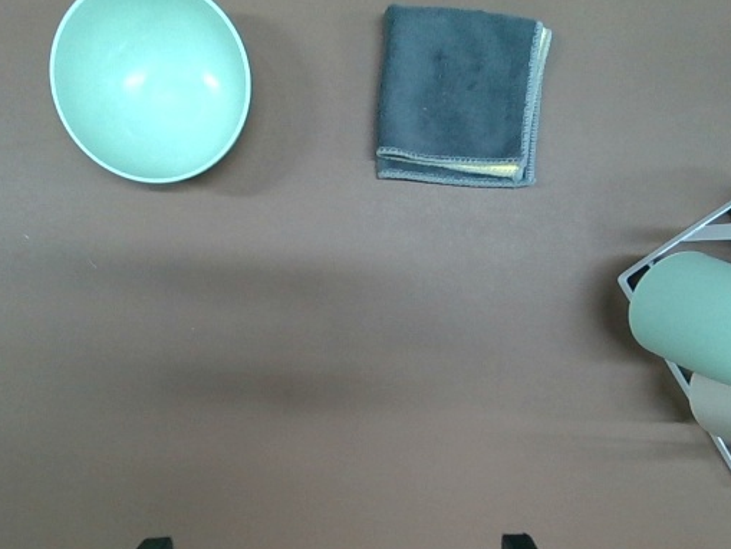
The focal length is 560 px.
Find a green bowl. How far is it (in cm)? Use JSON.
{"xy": [151, 81], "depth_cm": 41.4}
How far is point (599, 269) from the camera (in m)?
0.453
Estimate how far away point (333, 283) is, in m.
0.455
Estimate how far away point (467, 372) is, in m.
0.469
